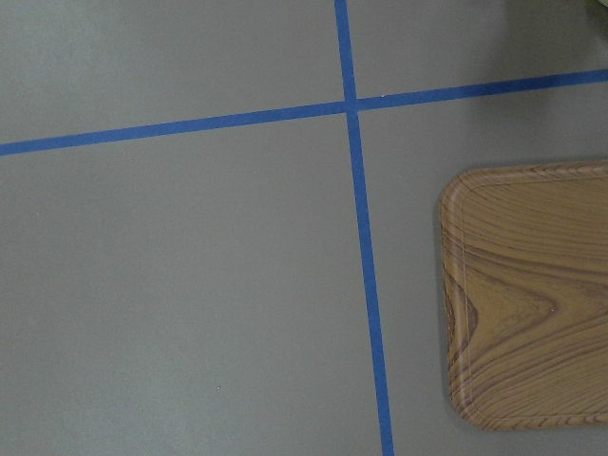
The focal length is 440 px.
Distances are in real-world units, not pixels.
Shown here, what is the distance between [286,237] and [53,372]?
0.245m

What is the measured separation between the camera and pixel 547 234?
0.352m

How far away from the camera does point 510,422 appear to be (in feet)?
1.182

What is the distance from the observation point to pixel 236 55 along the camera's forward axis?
1.225ft

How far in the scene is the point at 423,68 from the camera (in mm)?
366

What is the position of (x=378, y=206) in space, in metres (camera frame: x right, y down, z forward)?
(0.063, -0.020, 0.374)

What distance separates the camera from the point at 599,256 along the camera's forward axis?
0.350m

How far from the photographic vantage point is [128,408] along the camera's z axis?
39.5cm

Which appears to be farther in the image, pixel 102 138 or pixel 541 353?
pixel 102 138

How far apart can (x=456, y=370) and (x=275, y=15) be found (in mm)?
331

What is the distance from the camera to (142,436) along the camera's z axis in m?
0.396

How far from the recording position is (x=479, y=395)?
36.0cm

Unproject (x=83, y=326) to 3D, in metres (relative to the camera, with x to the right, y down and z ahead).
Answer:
(-0.197, 0.086, 0.393)

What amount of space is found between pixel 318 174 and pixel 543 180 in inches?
7.11

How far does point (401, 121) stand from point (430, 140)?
0.029 meters

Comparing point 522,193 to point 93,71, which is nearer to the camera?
point 522,193

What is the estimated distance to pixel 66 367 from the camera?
0.396 m

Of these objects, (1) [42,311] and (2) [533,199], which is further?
(1) [42,311]

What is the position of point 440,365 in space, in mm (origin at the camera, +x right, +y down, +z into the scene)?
(117, 116, 377)

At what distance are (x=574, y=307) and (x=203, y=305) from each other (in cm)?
30.6

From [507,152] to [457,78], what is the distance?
7.4 centimetres
